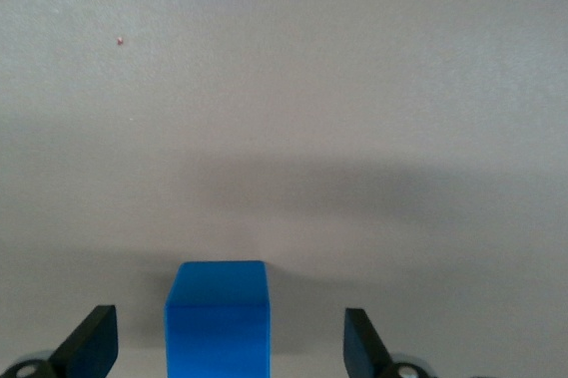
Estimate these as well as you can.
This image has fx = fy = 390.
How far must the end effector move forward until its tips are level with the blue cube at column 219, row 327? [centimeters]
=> 1.2 centimeters
